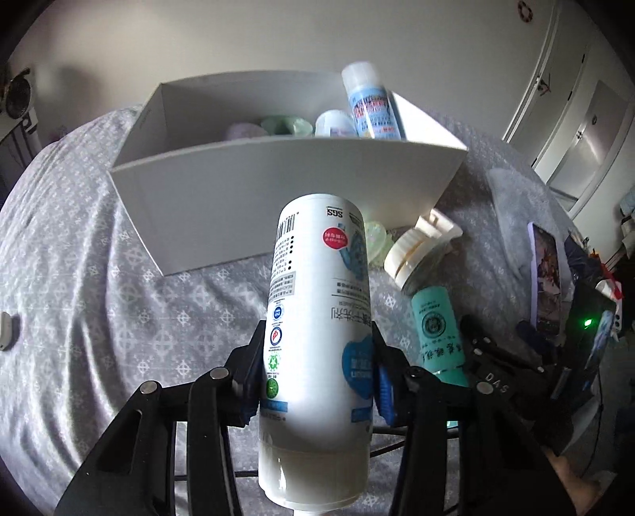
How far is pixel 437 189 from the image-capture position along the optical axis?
0.25 m

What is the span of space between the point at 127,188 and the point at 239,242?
0.12 meters

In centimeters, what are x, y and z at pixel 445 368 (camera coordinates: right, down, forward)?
(12.0, 9.8, 18.5)

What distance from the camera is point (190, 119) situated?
27.2 cm

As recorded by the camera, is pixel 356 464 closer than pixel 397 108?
Yes

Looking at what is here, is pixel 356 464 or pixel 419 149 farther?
pixel 419 149

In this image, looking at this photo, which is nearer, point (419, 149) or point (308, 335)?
point (308, 335)

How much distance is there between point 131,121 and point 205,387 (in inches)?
25.92

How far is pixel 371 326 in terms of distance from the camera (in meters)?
0.10

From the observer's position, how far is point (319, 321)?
0.289ft

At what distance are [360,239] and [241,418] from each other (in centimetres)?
9.3

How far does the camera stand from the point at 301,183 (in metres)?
0.19

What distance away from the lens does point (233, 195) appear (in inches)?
6.90

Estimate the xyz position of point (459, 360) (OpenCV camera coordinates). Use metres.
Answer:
(0.136, 0.092, 0.187)

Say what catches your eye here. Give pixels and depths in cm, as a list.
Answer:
- white open box (278, 191): 18.6 cm
- blue-labelled spray can (371, 107): 27.3 cm
- white bottle (318, 298): 9.3 cm
- round jar (413, 258): 22.9 cm
- teal tube (435, 334): 20.5 cm

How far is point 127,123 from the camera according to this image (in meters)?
0.40

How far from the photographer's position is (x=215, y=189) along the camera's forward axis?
164mm

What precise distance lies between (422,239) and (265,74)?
11.64 inches
